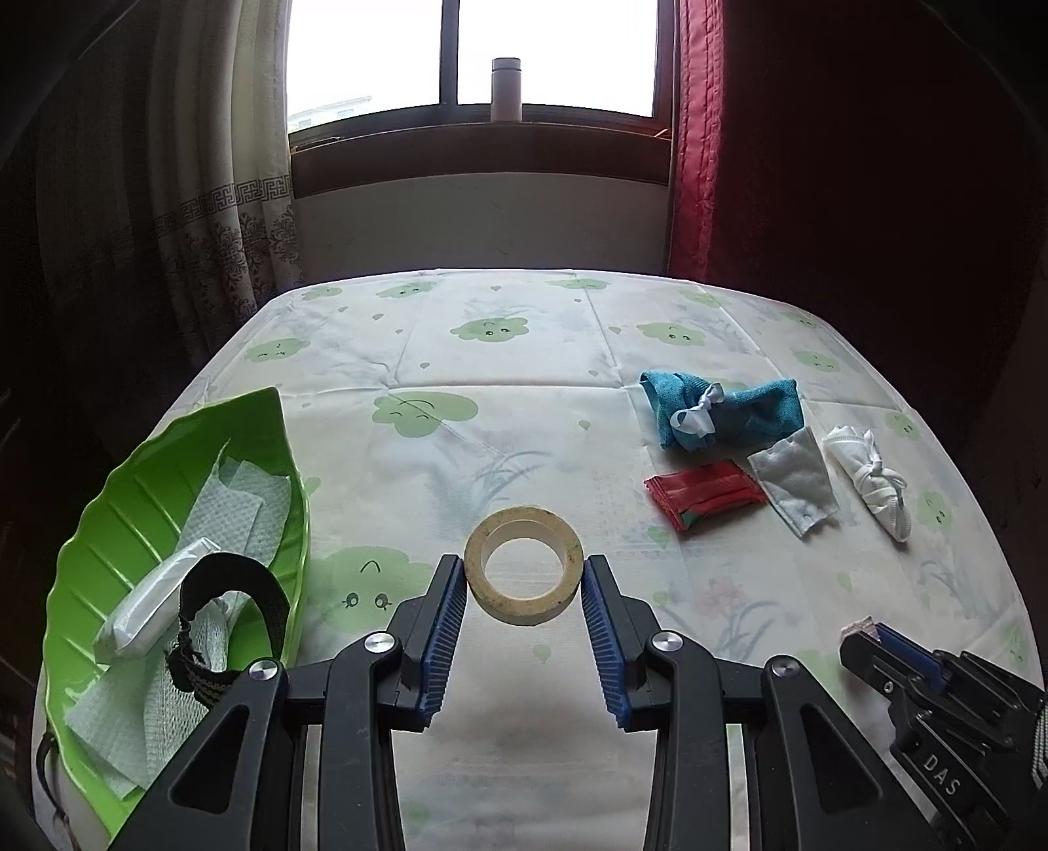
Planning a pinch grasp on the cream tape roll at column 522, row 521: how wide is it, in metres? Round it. 0.03 metres
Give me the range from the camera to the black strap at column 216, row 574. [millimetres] 124 millimetres
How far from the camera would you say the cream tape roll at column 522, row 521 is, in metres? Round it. 0.13 metres
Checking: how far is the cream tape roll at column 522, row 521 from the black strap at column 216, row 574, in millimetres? 127 millimetres
